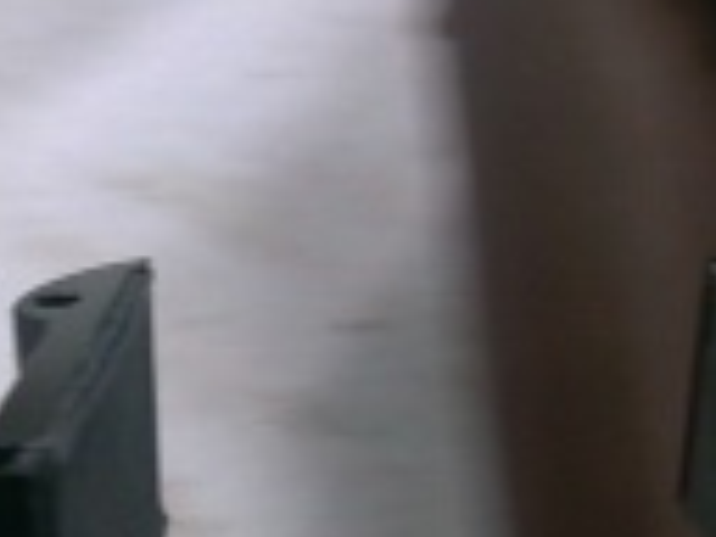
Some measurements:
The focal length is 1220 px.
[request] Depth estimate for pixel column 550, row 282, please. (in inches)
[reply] 6.2 in
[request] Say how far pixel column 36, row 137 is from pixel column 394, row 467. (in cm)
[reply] 8.2 cm
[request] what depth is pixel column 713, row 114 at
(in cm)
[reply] 17.0 cm
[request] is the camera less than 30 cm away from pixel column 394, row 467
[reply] yes
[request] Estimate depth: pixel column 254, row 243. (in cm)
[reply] 20.0 cm
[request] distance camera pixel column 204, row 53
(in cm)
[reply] 23.5 cm
